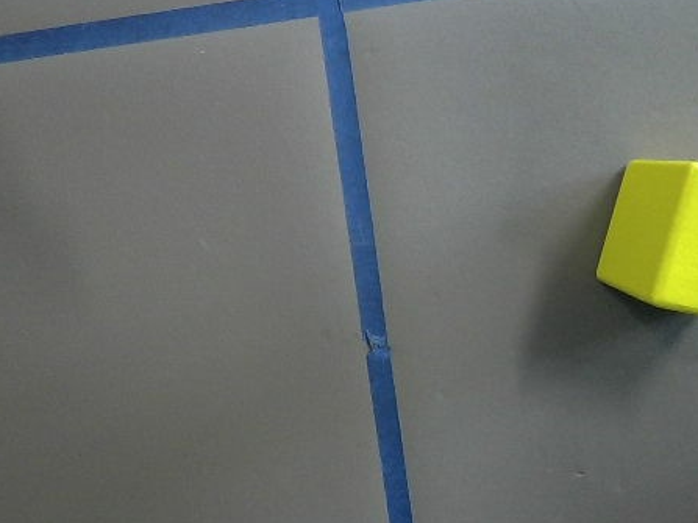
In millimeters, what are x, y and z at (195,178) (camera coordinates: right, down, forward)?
(-59, -32, 277)

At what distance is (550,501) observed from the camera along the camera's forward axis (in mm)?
309

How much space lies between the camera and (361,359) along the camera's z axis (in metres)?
0.293

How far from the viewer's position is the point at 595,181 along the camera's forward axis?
0.287m

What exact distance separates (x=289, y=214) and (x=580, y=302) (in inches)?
4.77

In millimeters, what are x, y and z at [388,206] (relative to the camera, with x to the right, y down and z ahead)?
(15, -21, 284)

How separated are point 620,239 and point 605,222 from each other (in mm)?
16

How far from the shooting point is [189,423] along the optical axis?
293 millimetres

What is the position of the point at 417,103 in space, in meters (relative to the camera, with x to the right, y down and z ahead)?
(0.026, -0.060, 0.278)

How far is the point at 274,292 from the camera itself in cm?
28.6

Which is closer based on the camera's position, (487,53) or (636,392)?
(487,53)

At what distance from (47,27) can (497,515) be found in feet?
0.866

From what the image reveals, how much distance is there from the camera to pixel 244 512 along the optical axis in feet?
0.985

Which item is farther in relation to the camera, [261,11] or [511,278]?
[511,278]

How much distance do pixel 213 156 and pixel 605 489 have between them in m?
0.212

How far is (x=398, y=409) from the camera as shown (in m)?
0.298

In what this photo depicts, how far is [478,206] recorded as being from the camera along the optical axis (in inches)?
11.26

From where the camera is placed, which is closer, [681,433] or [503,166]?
[503,166]

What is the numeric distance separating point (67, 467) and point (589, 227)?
9.09 inches

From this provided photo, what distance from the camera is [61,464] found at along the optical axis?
0.958 ft

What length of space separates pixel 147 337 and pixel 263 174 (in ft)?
0.262
